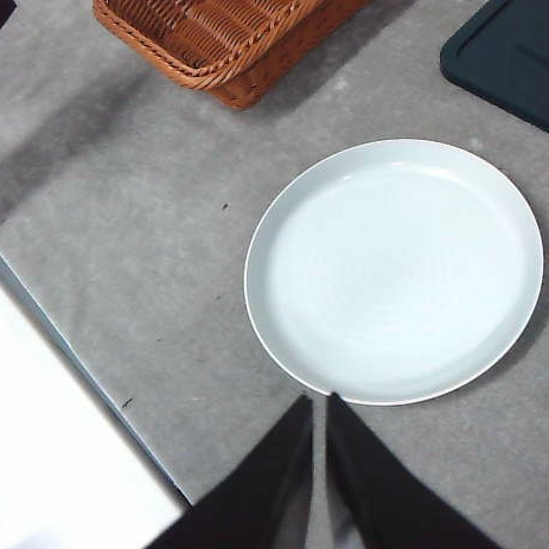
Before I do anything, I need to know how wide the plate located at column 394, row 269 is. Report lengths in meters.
0.185 m or so.
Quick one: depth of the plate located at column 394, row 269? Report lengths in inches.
Estimated at 13.7 in.
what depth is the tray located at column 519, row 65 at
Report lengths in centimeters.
Its depth is about 39.0 cm.
